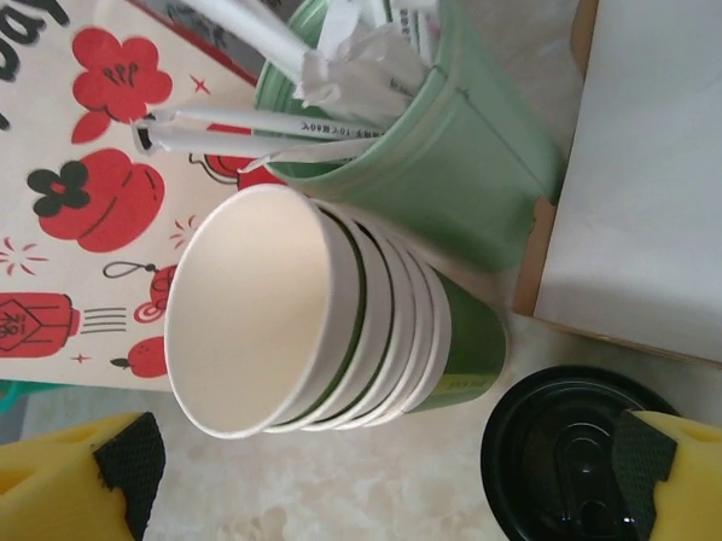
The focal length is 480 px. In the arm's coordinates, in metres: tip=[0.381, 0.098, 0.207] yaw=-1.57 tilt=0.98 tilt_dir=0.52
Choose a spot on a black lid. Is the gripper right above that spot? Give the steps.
Black lid: at (551, 487)
Spot straight below the gripper: (596, 429)
Offset right in the image ≈ -0.025 m
Offset up in the image ≈ -0.025 m
Image right, in the arm's axes = (cos(yaw), sin(yaw)) = (cos(-1.57), sin(-1.57)) = (0.001, -1.000)
Image up, in the arm's axes = (-sin(yaw), cos(yaw)) = (1.000, 0.001)
Move = offset right × image right + offset up × image up = -0.025 × (0.001, -1.000) + (-0.025) × (1.000, 0.001) = (-0.025, 0.025) m
Goal = tip + move = (0.381, 0.098) + (-0.025, 0.025) = (0.356, 0.123) m
Distance to move = √((-0.025)² + 0.025²) = 0.035 m
Lined up (within 0.02 m)? 0.035 ≥ 0.02, so no
